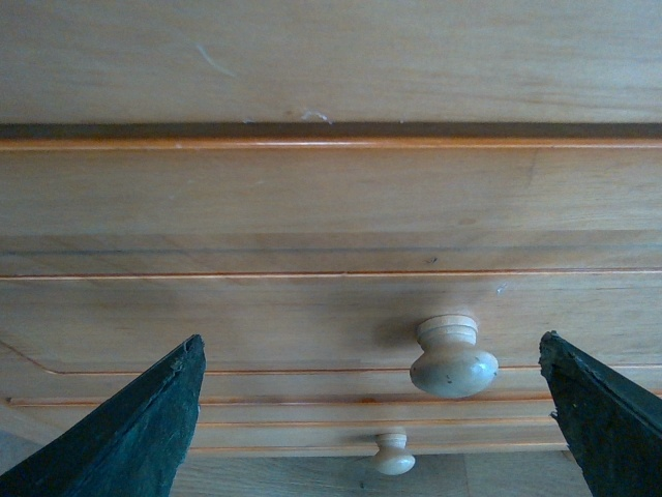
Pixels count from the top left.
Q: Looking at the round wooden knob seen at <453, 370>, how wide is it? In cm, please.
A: 2.0 centimeters
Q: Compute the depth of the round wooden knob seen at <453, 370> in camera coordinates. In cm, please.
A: 11.3 centimeters
